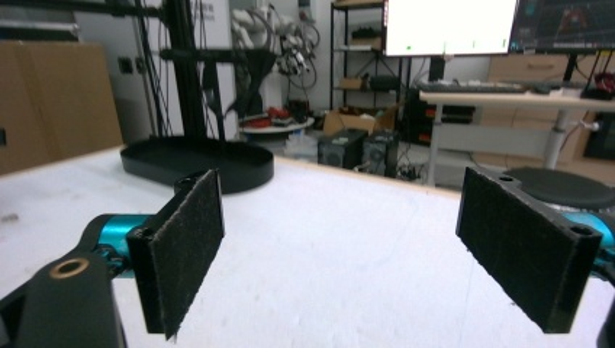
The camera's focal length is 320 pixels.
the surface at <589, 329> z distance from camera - 0.23 metres
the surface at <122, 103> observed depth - 2.33 metres
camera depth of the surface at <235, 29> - 2.91 metres
